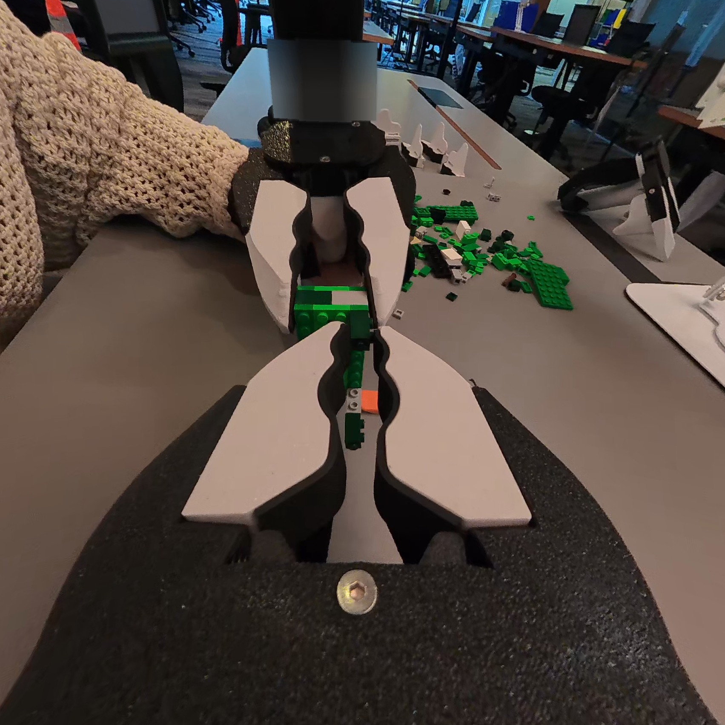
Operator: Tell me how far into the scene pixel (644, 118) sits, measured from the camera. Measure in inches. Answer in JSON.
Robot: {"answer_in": 149.1}
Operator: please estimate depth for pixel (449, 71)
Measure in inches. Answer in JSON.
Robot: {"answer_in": 185.4}
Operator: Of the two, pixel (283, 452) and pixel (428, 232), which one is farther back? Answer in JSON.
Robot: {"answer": "pixel (428, 232)"}
